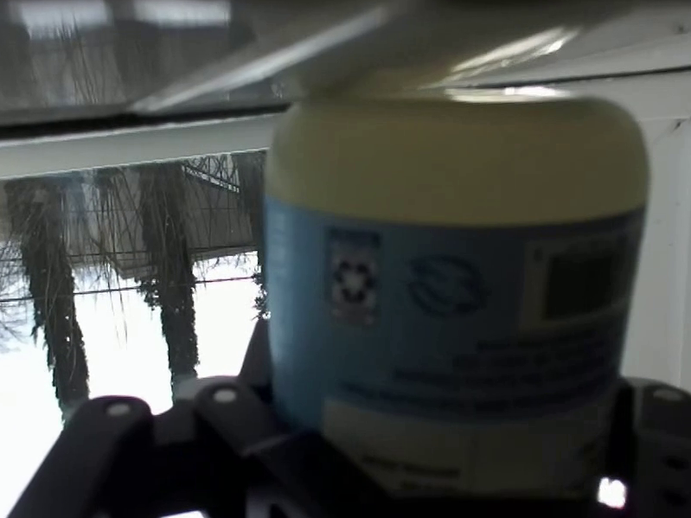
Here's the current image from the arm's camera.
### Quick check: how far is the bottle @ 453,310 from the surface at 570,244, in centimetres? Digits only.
1.8

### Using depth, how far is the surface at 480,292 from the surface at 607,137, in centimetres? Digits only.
2.7

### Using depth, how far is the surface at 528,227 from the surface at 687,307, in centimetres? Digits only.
26.8

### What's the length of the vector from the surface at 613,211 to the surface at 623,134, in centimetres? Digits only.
1.1

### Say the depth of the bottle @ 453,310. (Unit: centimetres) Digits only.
9.1

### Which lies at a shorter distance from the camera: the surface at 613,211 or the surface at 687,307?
surface at 613,211

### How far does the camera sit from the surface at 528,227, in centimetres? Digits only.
8.8

